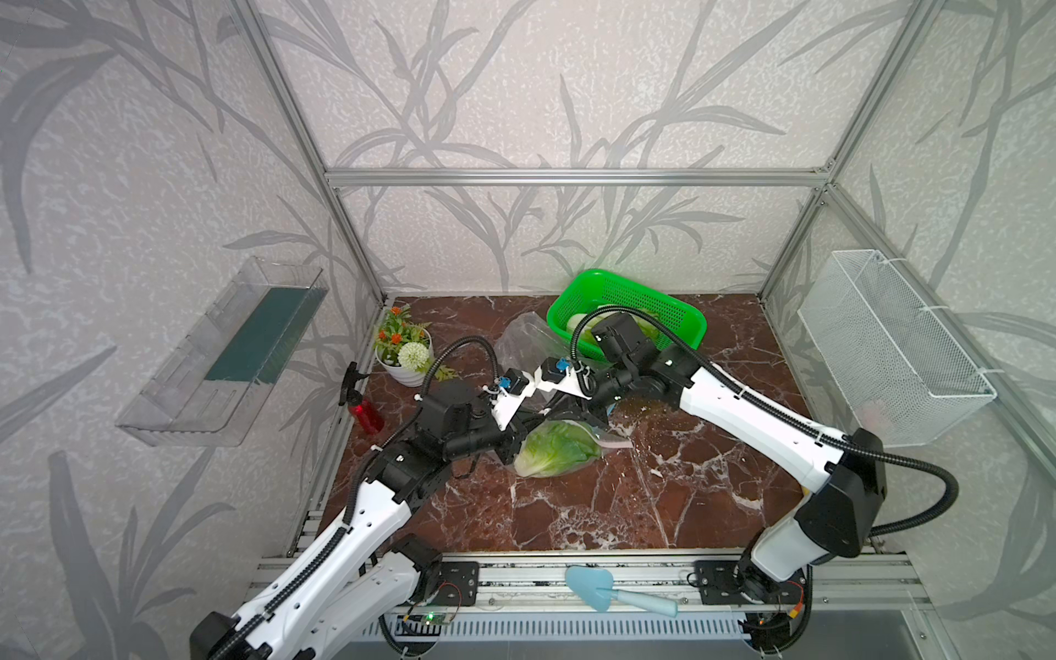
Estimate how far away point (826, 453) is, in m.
0.442
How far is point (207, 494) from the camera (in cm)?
66.7
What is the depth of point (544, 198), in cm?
102.5
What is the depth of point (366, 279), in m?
1.152
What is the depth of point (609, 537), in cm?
80.6
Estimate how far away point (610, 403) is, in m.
0.646
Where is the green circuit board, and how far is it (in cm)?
(427, 619), 71.6 cm
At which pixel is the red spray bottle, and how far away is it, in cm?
(370, 421), 91.6 cm
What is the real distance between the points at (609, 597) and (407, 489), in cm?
46.4
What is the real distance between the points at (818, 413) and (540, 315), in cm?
74.9
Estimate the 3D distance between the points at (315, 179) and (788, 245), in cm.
121.0
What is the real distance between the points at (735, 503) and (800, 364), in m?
0.481
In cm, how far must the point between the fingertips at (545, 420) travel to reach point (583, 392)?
12.7
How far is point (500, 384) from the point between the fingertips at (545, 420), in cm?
15.1
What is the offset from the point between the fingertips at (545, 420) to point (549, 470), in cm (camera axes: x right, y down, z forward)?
0.6, 12.0, 9.3
